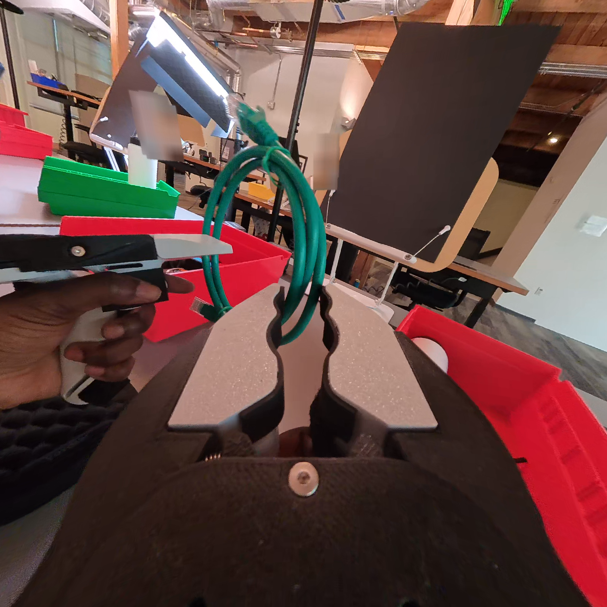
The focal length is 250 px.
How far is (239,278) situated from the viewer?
1.321 feet

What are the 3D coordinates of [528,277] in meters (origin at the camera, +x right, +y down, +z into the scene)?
(3.319, -0.385, 3.763)

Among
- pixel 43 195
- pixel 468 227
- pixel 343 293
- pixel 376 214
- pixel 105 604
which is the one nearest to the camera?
pixel 105 604

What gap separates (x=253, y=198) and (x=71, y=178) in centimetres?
172.3

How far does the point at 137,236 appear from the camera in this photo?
150mm

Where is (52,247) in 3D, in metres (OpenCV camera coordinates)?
(-0.127, -0.028, 0.129)

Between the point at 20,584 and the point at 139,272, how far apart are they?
18.4 cm

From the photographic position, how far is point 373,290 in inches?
122.72

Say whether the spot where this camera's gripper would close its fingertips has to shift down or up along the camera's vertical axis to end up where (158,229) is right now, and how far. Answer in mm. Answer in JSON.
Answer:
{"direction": "up", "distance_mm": 129}

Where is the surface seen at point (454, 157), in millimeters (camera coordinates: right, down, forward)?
(290, -282, 491)

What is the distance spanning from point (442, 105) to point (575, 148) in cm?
531.6

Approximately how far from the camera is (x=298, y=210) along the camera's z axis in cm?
12.3

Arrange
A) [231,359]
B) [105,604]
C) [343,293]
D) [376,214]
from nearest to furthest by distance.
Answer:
[105,604] → [231,359] → [343,293] → [376,214]

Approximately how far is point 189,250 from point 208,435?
0.457ft

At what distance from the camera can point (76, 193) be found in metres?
0.61

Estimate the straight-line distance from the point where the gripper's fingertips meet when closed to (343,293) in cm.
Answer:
3.4

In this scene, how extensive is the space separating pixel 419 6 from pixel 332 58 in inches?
93.16

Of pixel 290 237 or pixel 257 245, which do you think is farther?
pixel 290 237

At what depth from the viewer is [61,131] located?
14.187 ft

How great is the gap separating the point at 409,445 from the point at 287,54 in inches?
251.69

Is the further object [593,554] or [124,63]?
[124,63]

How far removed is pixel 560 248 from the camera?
11.591 ft

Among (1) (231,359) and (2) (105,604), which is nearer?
(2) (105,604)

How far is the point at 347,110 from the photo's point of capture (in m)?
4.70

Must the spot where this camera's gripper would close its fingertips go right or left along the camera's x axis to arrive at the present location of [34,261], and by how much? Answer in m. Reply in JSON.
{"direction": "left", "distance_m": 0.135}

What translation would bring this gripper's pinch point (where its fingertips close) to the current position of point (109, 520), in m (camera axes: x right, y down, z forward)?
(-0.035, 0.048, -0.098)

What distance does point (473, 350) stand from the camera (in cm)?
40.9
